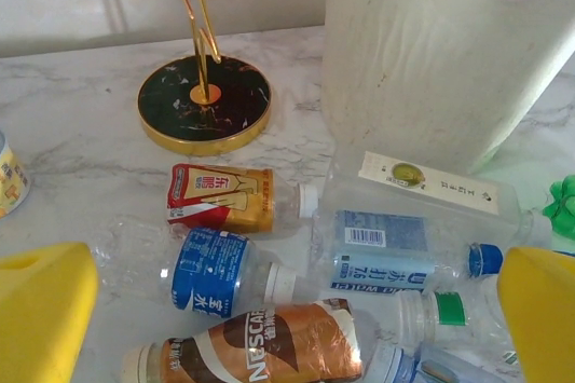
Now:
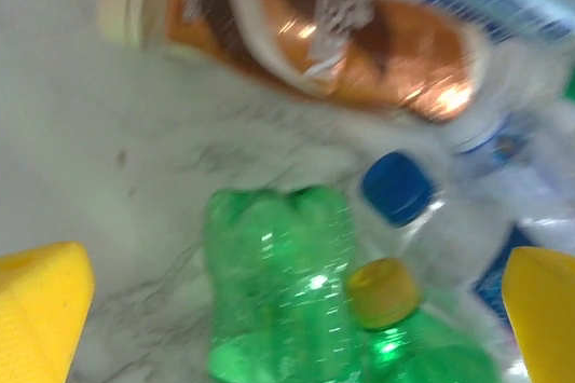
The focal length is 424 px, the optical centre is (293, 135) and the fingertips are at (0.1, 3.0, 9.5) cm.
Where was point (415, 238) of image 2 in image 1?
out of view
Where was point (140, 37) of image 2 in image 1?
out of view
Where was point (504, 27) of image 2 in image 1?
[387, 286]
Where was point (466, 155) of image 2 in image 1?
out of view
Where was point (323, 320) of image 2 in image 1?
out of view
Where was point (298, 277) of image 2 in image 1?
out of view
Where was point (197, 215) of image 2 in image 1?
out of view
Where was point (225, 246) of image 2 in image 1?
out of view
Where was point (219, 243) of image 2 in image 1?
out of view
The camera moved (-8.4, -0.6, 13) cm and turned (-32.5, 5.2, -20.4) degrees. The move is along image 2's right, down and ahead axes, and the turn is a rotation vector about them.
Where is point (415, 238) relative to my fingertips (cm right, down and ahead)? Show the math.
Match in image 1: out of view, so can't triangulate
Depth ≈ 23.1 cm
Right of the camera = (x − centre x) × depth ÷ focal length = (415 − 293) × 23.1 ÷ 424 = 6.6 cm
Down from the camera = (y − centre y) × depth ÷ focal length = (238 − 135) × 23.1 ÷ 424 = 5.6 cm
From the fingertips = (right, down, depth) − fingertips = (6.6, 5.6, 23.1) − (0.1, 3.0, 9.5) = (6.5, 2.6, 13.6) cm
Between the fingers? no
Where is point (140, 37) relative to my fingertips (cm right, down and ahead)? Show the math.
Match in image 1: out of view, so can't triangulate
Depth ≈ 17.9 cm
Right of the camera = (x − centre x) × depth ÷ focal length = (140 − 293) × 17.9 ÷ 424 = -6.5 cm
Down from the camera = (y − centre y) × depth ÷ focal length = (37 − 135) × 17.9 ÷ 424 = -4.1 cm
From the fingertips = (right, down, depth) − fingertips = (-6.5, -4.1, 17.9) − (0.1, 3.0, 9.5) = (-6.6, -7.1, 8.4) cm
Between the fingers? no
